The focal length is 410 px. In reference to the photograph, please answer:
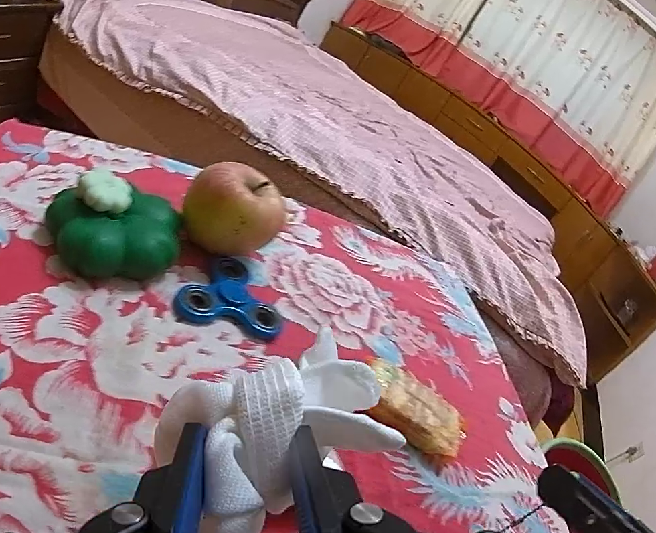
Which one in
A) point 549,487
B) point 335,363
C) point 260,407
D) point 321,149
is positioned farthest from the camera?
point 321,149

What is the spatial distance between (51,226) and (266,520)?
0.708 ft

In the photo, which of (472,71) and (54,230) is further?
(472,71)

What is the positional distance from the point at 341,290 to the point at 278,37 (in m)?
2.037

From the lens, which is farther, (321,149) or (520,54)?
(520,54)

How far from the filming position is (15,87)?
1.089 meters

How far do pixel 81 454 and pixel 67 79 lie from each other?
1378 millimetres

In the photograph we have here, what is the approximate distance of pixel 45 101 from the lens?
1.164 metres

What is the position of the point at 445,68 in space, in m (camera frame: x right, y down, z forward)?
(1.003, -1.618, 2.996)

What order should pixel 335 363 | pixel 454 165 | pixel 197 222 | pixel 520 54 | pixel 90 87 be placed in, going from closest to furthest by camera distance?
pixel 335 363 → pixel 197 222 → pixel 90 87 → pixel 454 165 → pixel 520 54

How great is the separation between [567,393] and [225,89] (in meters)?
1.055

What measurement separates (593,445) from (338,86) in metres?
2.077

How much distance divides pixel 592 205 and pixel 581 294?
877 millimetres

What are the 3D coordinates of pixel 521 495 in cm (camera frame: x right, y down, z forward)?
(17.4, 18.1, 28.2)

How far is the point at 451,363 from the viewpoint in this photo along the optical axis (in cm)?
36.6

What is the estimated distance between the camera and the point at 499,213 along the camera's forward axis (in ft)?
4.502

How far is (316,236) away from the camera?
0.404 metres

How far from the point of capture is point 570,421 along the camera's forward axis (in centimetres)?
179.5

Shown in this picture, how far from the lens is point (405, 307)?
39.4 centimetres

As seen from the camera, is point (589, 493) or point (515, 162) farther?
point (515, 162)

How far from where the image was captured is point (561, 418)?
791mm

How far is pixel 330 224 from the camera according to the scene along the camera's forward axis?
0.440m

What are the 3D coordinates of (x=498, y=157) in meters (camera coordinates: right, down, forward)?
(1.279, -0.830, 2.813)
